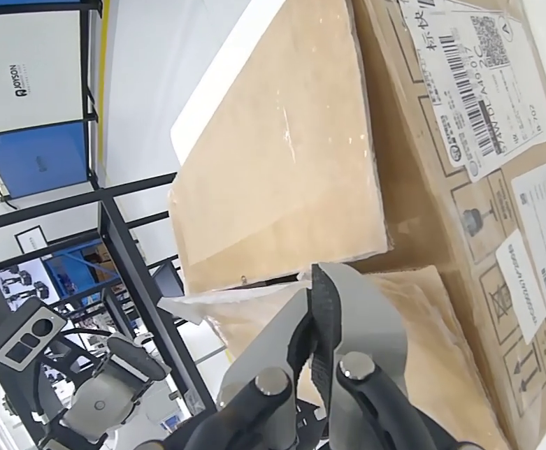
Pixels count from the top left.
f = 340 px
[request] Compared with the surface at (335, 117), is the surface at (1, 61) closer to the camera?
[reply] Nope.
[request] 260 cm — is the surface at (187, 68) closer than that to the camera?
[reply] Yep.
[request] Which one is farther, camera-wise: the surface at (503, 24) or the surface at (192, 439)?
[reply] surface at (503, 24)
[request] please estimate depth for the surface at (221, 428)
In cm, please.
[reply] 6.9
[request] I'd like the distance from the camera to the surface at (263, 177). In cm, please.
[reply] 19.0
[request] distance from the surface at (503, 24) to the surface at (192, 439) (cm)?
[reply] 24.0
